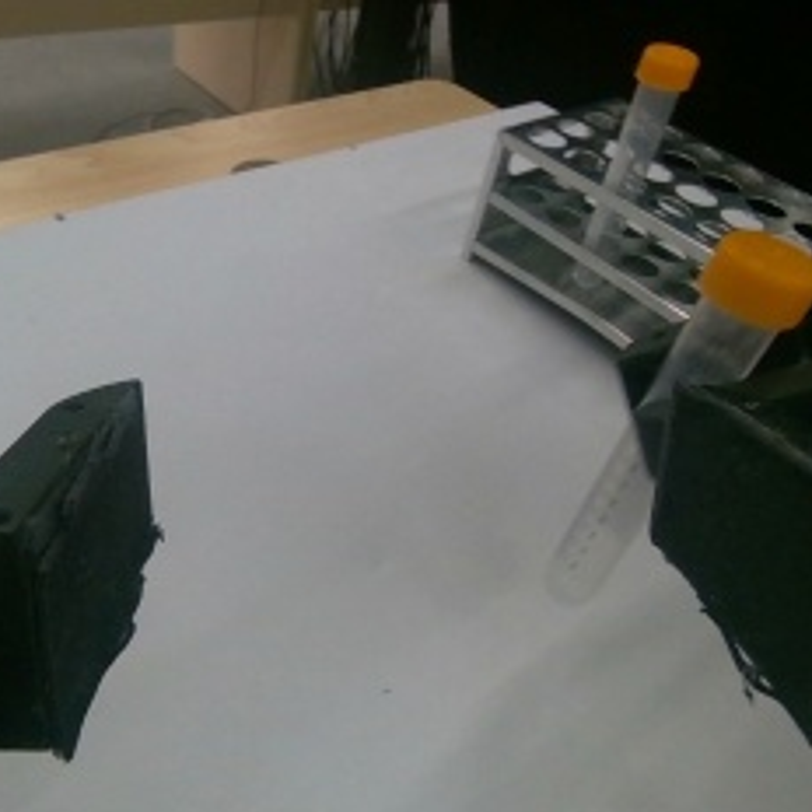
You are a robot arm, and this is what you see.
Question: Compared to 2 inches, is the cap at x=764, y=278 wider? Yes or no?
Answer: No

